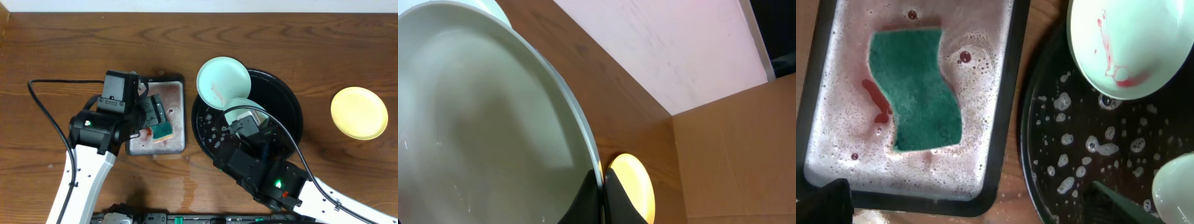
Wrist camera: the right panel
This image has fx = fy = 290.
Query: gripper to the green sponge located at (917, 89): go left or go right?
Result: Easy: left.
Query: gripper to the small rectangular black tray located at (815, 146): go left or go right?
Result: Easy: left.
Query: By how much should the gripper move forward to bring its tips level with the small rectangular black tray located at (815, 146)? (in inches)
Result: Around 5.8 inches forward.
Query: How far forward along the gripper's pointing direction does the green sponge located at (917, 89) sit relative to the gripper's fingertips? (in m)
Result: 0.172 metres.
